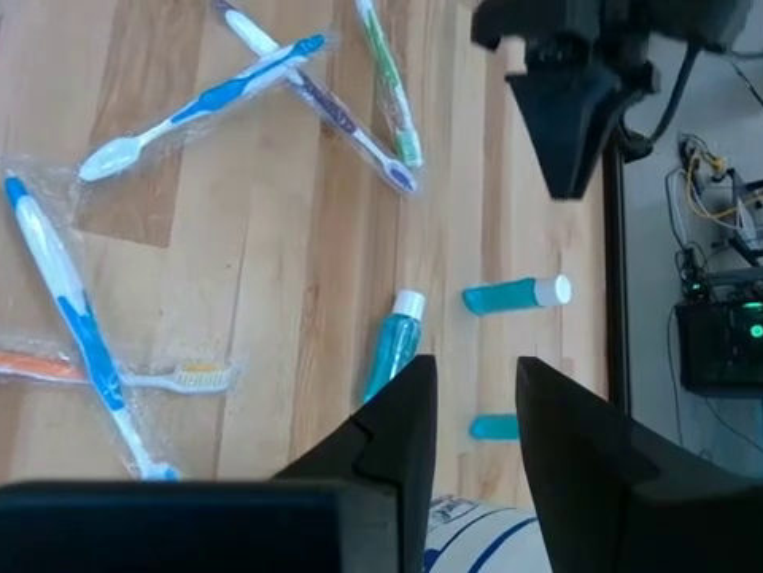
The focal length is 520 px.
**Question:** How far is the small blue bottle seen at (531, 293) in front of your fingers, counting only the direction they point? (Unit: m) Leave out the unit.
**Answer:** 0.28

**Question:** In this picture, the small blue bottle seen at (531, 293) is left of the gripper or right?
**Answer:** right

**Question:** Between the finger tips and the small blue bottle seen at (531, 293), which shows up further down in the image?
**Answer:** the finger tips

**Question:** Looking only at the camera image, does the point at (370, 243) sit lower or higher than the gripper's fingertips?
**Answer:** higher

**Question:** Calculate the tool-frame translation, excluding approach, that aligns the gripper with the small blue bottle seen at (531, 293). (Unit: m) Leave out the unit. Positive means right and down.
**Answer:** (0.07, 0.09)

